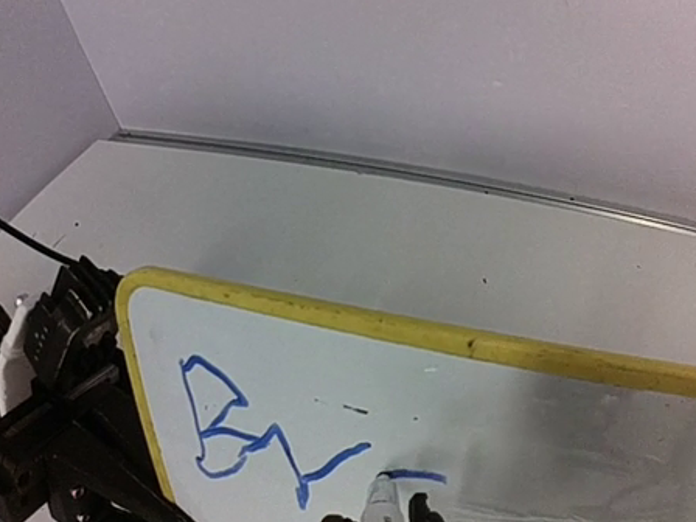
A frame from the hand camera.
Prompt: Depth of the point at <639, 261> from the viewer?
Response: 38.1 centimeters.

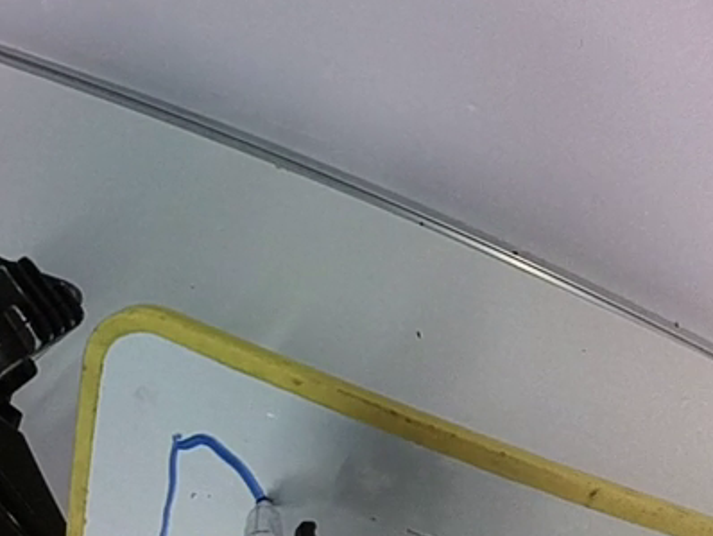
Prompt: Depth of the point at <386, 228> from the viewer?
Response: 47.8 centimeters.

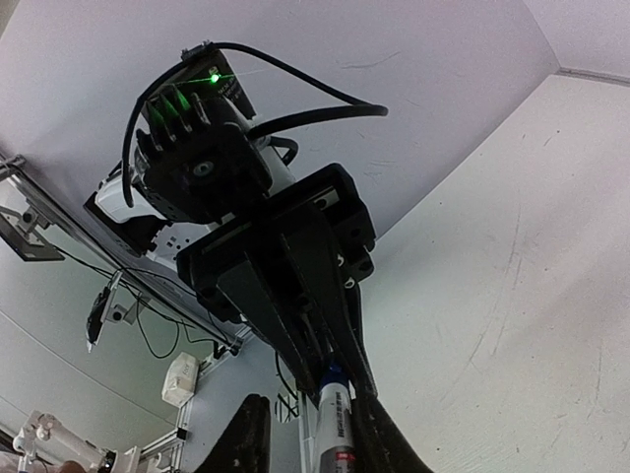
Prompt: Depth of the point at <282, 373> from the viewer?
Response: 63.2 centimeters.

